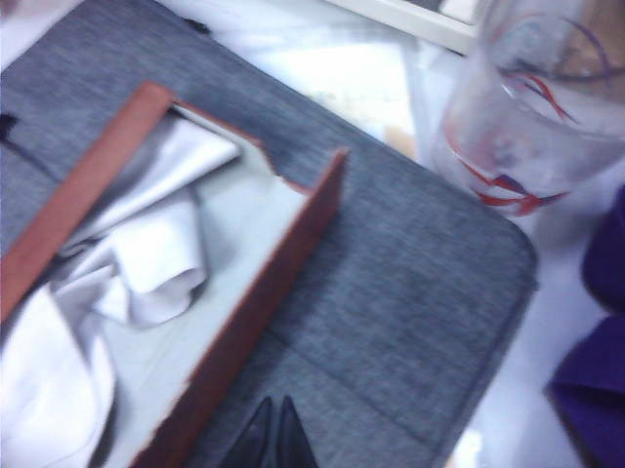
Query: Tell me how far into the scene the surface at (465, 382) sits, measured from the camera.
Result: 17.4 centimeters
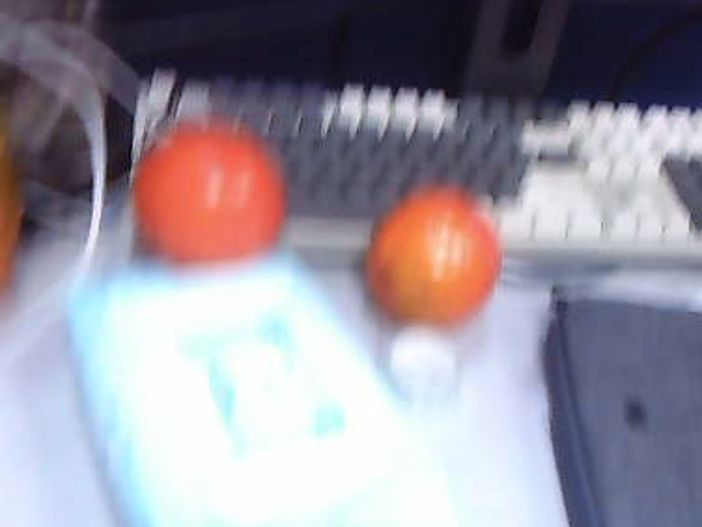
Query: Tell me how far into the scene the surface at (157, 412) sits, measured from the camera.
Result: 36.5 centimeters
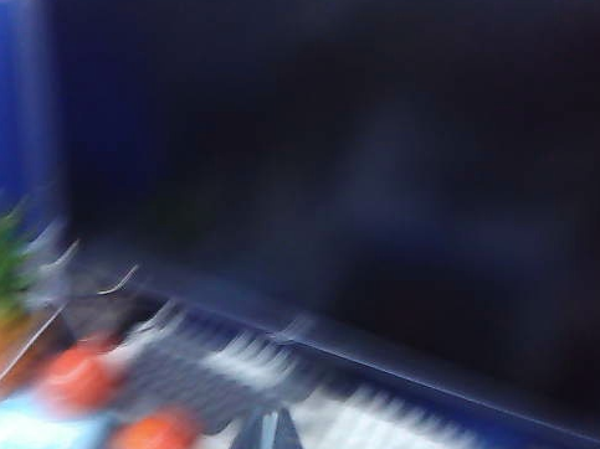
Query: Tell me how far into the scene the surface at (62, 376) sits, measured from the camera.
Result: 61.8 centimeters
